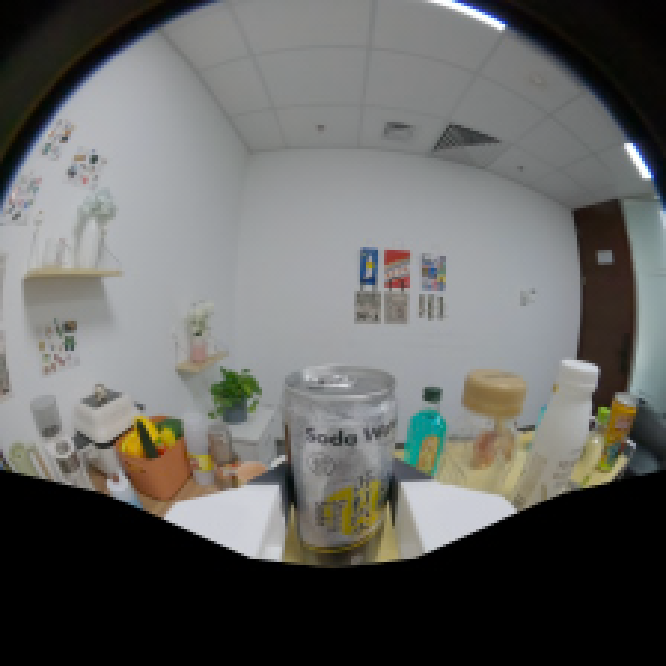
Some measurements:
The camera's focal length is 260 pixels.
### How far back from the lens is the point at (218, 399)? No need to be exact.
Close to 121 cm.

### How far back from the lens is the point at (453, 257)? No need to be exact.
Close to 184 cm.

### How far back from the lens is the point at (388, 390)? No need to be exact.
Close to 9 cm.

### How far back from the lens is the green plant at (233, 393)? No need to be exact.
Close to 124 cm.

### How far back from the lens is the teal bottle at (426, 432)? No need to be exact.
Close to 22 cm.

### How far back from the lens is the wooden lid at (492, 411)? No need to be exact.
Close to 11 cm.

